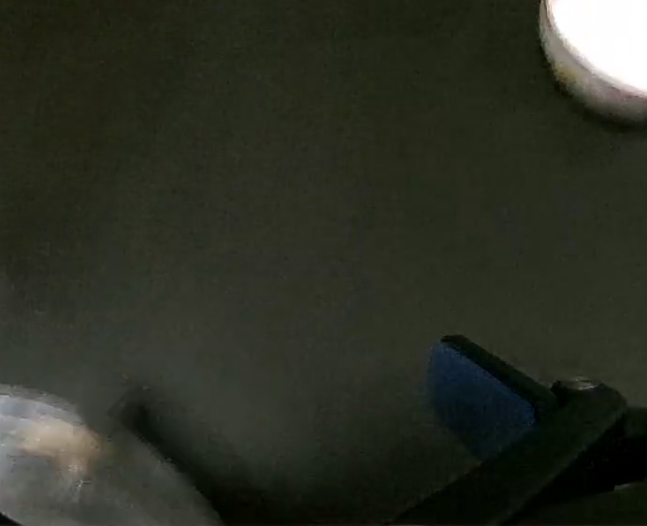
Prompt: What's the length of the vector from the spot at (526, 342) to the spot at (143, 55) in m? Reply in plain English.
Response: The spot at (526, 342) and the spot at (143, 55) are 0.207 metres apart.

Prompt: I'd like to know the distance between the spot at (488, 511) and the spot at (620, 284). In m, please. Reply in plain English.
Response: The Euclidean distance from the spot at (488, 511) to the spot at (620, 284) measures 0.225 metres.

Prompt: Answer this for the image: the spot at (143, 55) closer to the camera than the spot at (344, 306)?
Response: Nope.

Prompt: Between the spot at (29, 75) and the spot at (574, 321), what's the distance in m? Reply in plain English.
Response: The distance separating the spot at (29, 75) and the spot at (574, 321) is roughly 0.259 metres.

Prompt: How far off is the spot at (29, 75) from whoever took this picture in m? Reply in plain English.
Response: From the look of it, the spot at (29, 75) is 0.290 metres from the camera.

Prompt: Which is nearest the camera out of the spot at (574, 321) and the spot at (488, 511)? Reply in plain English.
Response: When the spot at (574, 321) and the spot at (488, 511) are compared by distance to the camera, the closer is the spot at (488, 511).

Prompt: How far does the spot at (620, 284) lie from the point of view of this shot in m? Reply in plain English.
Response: Measured from the camera, the spot at (620, 284) is 0.273 metres away.

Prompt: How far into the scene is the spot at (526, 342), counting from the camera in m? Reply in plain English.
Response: The spot at (526, 342) is at a depth of 0.258 metres.

